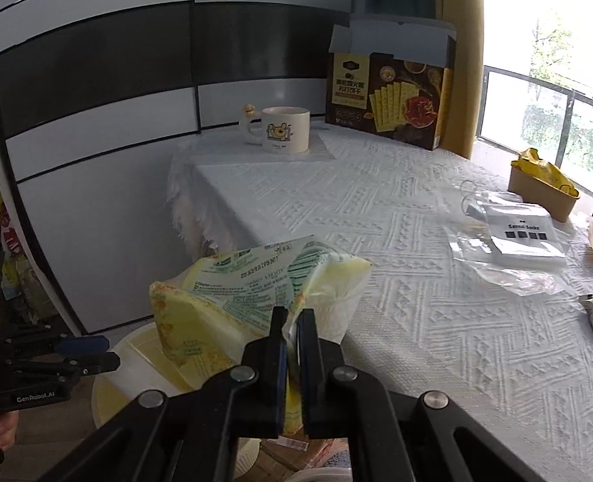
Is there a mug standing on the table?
Yes, there is.
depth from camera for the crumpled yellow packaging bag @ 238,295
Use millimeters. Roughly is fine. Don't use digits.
one hundred thirty-nine millimetres
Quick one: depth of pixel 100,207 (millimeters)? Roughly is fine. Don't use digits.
six hundred eighty-five millimetres
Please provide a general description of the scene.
A dark gripper holds a crumpled yellow and white packaging bag beside a table covered with a patterned cloth. A mug, an open printed box, a clear plastic packet and a small tan container holding yellow wrapping rest on the table. Striped panels stand in the background on the left, and a bright window with a railing outside is visible on the right.
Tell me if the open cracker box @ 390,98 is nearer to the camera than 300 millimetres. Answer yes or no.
no
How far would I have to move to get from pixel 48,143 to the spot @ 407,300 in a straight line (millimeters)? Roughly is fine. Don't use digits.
eight hundred thirty-seven millimetres
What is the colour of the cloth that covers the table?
White.
